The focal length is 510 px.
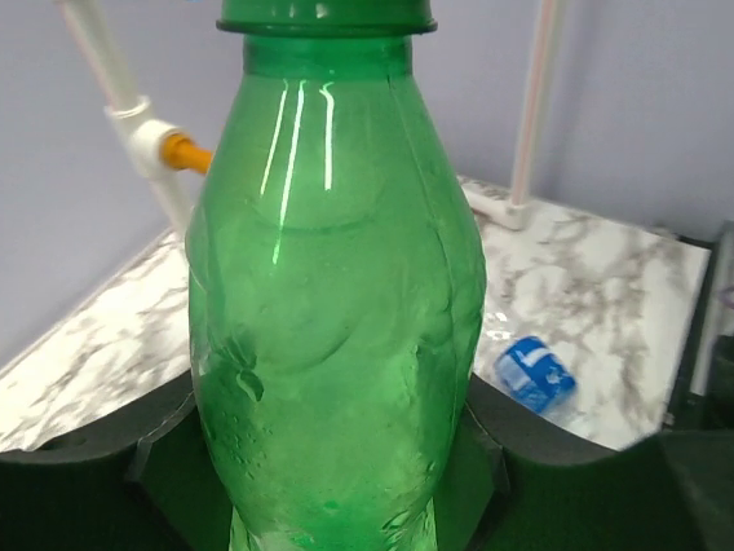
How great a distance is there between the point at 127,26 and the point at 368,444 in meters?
0.723

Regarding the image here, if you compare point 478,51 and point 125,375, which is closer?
point 125,375

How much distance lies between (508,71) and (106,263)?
64.4 centimetres

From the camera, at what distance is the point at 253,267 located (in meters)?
0.074

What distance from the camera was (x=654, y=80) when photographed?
0.633 meters

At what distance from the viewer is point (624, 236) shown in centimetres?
71.4

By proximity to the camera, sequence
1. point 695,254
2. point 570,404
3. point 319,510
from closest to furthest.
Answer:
point 319,510
point 570,404
point 695,254

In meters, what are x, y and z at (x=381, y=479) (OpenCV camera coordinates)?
(0.003, 0.036, 0.088)

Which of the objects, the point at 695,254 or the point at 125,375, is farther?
the point at 695,254

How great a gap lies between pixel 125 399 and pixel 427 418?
604 millimetres

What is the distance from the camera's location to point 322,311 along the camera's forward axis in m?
0.073

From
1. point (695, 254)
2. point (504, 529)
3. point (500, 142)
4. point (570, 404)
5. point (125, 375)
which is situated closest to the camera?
point (504, 529)

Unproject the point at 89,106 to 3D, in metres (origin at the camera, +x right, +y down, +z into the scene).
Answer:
(-0.352, -0.214, 0.635)

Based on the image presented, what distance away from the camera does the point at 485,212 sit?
2.446 feet

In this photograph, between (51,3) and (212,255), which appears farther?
(51,3)

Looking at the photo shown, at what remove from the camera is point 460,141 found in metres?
0.845

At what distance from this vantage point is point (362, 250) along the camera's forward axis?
0.072 meters

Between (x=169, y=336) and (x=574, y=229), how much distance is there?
0.579m

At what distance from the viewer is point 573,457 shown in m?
0.065

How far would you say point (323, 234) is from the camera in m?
0.071

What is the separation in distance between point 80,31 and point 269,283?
1.214 feet

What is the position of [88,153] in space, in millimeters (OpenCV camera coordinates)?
(-365, -160, 655)
